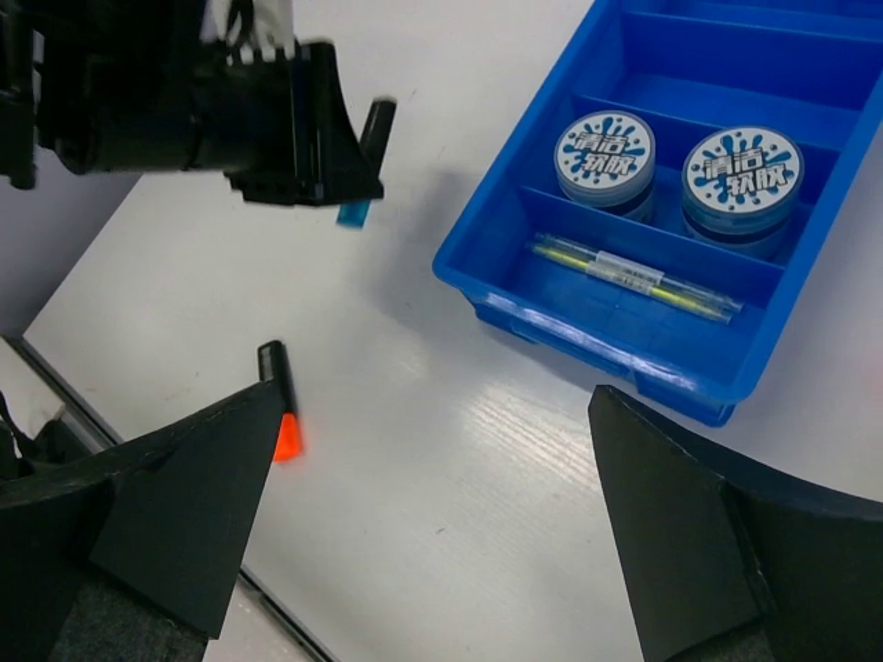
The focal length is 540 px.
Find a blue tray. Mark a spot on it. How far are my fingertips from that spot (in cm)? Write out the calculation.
Where the fingertips would meet: at (432, 396), depth: about 14.9 cm
Blue tray: at (700, 68), depth: about 41.2 cm
Ahead = object depth - fingertip depth = 41.2 - 14.9 = 26.3 cm
Right of the fingertips: about 19.5 cm
Down from the fingertips: about -21.8 cm
Straight-line distance = sqrt(ahead^2 + right^2 + down^2) = sqrt(26.3^2 + 19.5^2 + (-21.8)^2) = 39.3 cm
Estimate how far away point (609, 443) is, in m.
0.131
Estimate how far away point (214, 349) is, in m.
0.503
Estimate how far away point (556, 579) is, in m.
0.332
